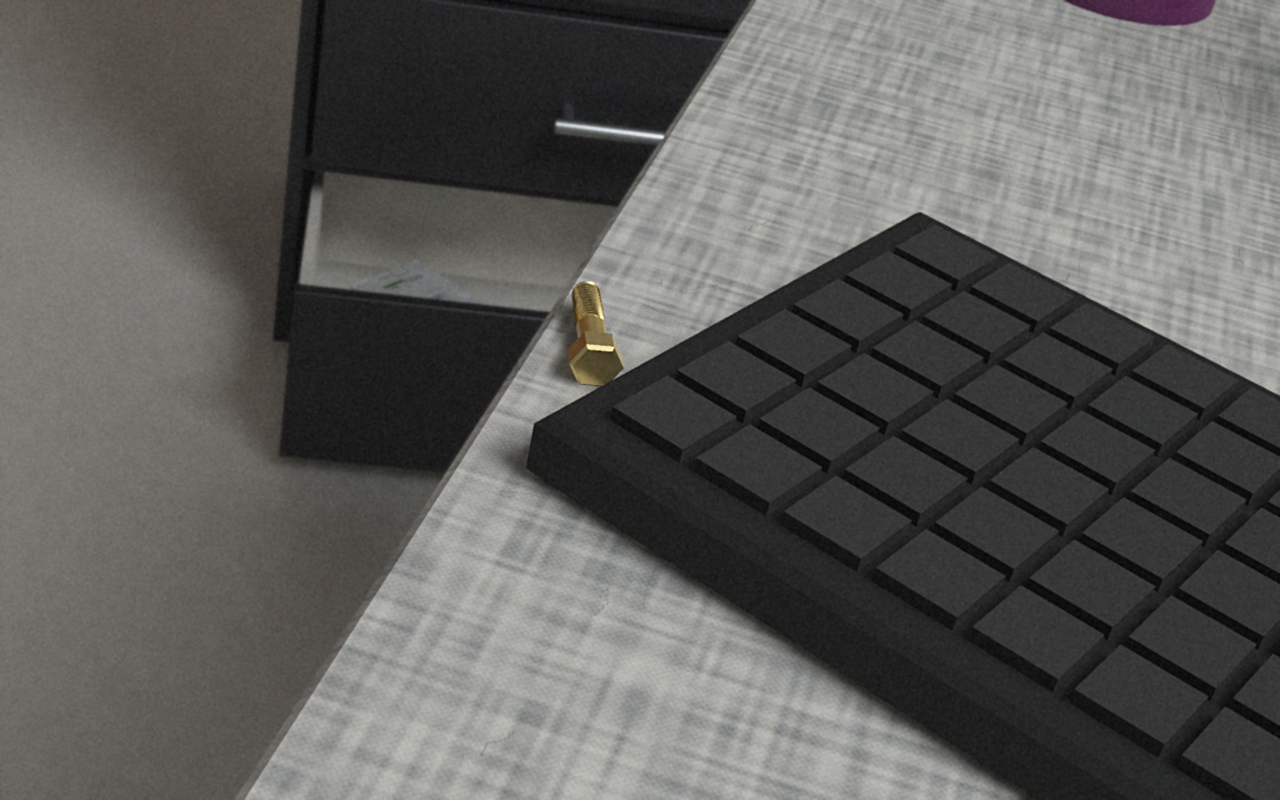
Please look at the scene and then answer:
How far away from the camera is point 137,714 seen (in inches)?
49.38

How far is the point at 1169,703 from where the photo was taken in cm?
31.8

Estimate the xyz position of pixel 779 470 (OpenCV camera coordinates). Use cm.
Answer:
(2.4, 1.2, 35.2)

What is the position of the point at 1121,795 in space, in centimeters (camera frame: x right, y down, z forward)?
(7.3, 6.0, 30.7)

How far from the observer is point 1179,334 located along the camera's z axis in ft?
1.481

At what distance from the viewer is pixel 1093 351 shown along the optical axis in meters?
0.405

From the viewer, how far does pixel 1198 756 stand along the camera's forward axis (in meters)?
0.309

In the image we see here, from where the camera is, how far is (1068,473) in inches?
14.45

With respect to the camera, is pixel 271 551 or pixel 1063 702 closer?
pixel 1063 702

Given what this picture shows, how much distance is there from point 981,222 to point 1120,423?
10.6 centimetres

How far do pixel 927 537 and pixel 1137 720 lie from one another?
0.049 meters

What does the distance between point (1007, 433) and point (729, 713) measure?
8.6 centimetres

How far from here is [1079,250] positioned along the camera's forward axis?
476 millimetres

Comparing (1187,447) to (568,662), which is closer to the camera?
(568,662)

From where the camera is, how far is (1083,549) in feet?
1.143

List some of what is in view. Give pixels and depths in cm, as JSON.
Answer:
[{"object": "bolt", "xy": [593, 339], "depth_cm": 39.0}]

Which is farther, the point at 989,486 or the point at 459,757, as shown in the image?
the point at 989,486

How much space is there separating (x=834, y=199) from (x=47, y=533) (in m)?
1.017
